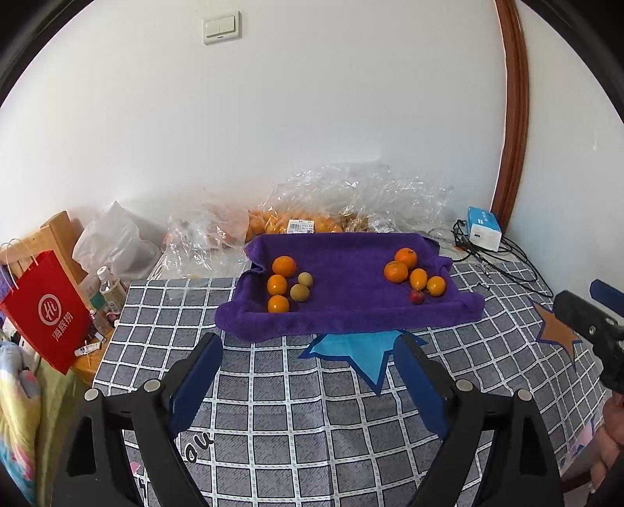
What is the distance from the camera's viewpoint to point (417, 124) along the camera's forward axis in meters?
0.473

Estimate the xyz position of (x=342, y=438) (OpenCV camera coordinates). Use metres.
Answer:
(0.034, 0.171, 0.201)

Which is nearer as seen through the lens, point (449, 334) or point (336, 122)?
point (449, 334)

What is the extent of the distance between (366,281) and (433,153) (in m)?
0.417

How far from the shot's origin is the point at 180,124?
1.450ft

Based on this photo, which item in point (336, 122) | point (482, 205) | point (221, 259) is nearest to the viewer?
point (221, 259)

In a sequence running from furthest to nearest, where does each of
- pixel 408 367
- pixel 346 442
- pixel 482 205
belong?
pixel 482 205 > pixel 346 442 > pixel 408 367

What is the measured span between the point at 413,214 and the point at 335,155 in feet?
0.779

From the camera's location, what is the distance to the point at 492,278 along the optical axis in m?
0.399

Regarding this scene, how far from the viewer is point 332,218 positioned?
52.5cm

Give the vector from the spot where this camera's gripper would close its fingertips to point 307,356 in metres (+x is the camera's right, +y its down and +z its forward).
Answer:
(-0.001, 0.073, 0.161)

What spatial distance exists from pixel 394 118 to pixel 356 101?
0.103 metres

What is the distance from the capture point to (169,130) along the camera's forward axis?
0.445 metres

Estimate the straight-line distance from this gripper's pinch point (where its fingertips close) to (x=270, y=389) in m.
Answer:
0.167

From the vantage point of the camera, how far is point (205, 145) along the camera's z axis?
1.586 feet

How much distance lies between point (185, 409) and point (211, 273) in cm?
36.6

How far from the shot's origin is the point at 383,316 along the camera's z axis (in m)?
0.305

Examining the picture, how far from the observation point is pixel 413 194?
0.497 metres

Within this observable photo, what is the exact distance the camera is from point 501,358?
254mm

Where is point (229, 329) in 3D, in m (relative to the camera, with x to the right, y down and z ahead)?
(-0.102, 0.075, 0.290)

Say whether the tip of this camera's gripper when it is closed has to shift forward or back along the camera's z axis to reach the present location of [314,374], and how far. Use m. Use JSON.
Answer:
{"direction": "forward", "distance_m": 0.139}

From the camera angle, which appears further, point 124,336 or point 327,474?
point 124,336

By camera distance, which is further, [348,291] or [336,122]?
[336,122]

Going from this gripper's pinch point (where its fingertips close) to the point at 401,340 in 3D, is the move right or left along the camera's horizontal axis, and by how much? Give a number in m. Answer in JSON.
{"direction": "right", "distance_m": 0.044}

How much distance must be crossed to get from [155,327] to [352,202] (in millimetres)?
476

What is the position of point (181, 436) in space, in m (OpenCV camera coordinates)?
(-0.142, 0.185, 0.192)

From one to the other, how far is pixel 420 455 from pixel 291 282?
31.9 cm
